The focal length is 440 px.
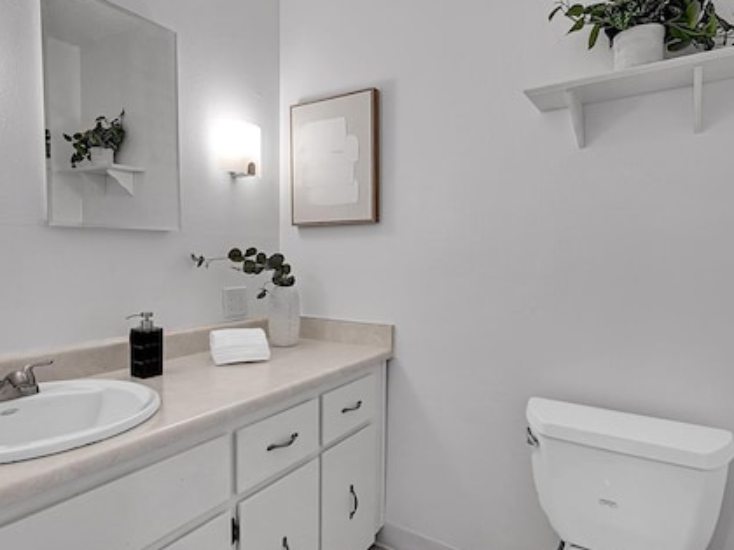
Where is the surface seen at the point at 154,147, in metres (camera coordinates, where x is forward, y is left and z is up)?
(1.50, 0.72, 0.43)

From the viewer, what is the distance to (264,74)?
1928mm

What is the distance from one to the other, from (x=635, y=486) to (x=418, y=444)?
0.76 meters

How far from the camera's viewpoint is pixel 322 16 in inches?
74.5

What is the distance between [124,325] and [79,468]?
0.73 m

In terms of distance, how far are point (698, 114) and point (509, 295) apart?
2.33 ft

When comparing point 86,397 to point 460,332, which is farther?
point 460,332

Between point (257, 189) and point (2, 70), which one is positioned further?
point (257, 189)

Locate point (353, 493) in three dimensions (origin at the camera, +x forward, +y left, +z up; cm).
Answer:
(155, 5, -77)

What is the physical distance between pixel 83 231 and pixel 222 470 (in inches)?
32.0

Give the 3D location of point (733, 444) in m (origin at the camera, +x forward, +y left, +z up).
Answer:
(1.11, -0.90, -0.42)

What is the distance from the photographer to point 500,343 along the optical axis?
1540 millimetres

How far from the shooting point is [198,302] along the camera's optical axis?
1655 millimetres

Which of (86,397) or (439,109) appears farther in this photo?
(439,109)

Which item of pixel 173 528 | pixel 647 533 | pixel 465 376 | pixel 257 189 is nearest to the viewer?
pixel 173 528

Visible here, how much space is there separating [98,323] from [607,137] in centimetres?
164

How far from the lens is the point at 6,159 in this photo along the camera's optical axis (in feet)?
3.71

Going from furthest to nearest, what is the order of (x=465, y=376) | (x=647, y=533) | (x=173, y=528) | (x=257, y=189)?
(x=257, y=189), (x=465, y=376), (x=647, y=533), (x=173, y=528)

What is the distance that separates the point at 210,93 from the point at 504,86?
1081 millimetres

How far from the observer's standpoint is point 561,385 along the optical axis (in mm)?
1437

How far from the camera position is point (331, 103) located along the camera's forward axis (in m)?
1.83

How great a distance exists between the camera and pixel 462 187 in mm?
1596

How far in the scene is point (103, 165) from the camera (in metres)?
1.34
